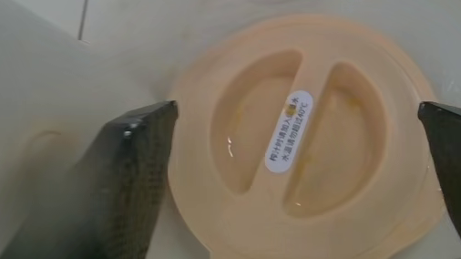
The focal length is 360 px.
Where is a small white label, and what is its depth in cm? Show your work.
Pixel: (281, 150)
Opposite edges: (274, 172), (303, 91)
Span in pixels = √((303 - 274)² + (172 - 91)²) = 86 px
Actual span ≈ 3.8 cm
Distance from the camera = focal length · actual span / span in pixels = 360 · 3.8 / 86 = 15.9 cm
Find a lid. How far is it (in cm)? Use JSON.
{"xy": [302, 175], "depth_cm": 15.8}
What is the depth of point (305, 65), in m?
0.173
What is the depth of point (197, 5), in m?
0.236
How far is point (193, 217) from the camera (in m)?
0.152
